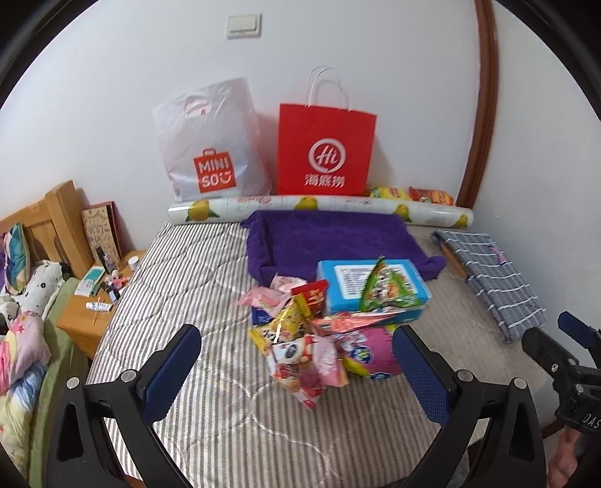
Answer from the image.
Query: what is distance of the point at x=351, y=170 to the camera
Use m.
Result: 0.524
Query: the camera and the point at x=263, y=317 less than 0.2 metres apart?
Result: no
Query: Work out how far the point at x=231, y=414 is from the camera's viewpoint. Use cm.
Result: 21.0
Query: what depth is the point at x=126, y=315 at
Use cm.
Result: 29.7
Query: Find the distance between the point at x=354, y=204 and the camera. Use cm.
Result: 52.6
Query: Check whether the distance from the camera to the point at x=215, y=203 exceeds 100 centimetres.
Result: no
